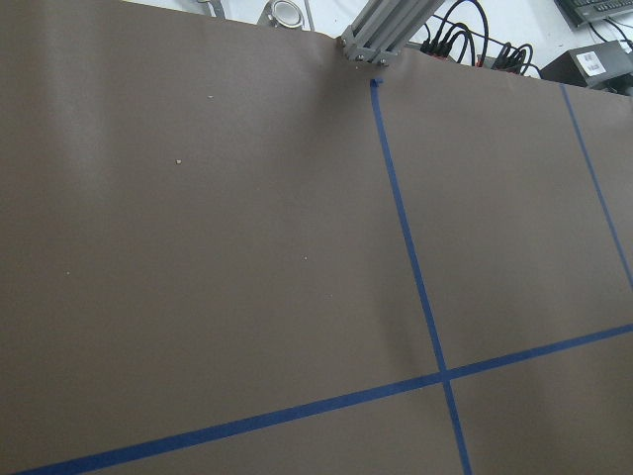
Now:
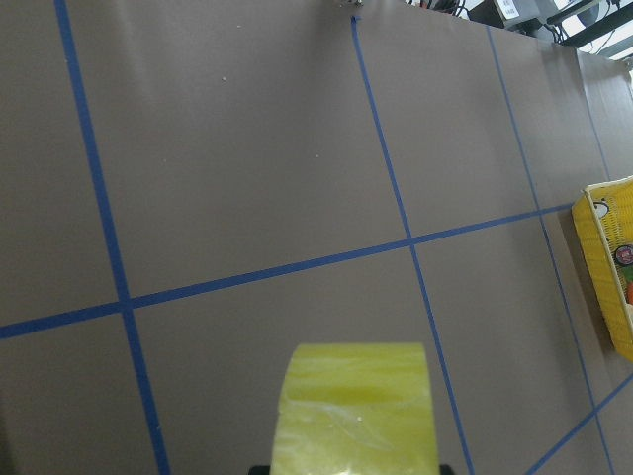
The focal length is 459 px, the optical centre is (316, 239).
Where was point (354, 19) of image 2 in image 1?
[375, 82]
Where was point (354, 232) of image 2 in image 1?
[355, 365]
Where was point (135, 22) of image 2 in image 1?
[61, 96]
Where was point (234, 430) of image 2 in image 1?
out of view
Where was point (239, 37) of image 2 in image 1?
[209, 109]
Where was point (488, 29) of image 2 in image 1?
[563, 88]
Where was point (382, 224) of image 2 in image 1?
[400, 351]
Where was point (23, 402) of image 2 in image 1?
out of view
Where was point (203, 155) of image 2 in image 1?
[130, 265]
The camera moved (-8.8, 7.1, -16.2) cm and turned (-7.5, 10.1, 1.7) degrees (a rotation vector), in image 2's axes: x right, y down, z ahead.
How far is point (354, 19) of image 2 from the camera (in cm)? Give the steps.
In image 1: (375, 82)
Lens distortion: small
Corrected for the turn = (375, 82) rotated by (7.5, -10.1, -1.7) degrees = (289, 12)
Parallax in x = 289 − 354 = -65 px
Pixels from centre = 289 − 316 = -27 px
Depth = (focal length × move right − pixels from centre × move ahead) / parallax = (459 × (-8.8) − (-27) × (-16.2)) / (-65) = (-4039.2 − 437.4) / (-65) = -4476.6 / (-65) = 68.9 cm
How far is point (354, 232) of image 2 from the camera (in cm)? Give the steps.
In image 1: (355, 365)
Lens distortion: small
Corrected for the turn = (355, 365) rotated by (7.5, -10.1, -1.7) degrees = (277, 302)
Parallax in x = 277 − 354 = -77 px
Pixels from centre = 277 − 316 = -39 px
Depth = (focal length × move right − pixels from centre × move ahead) / parallax = (459 × (-8.8) − (-39) × (-16.2)) / (-77) = (-4039.2 − 631.8) / (-77) = -4671 / (-77) = 60.7 cm
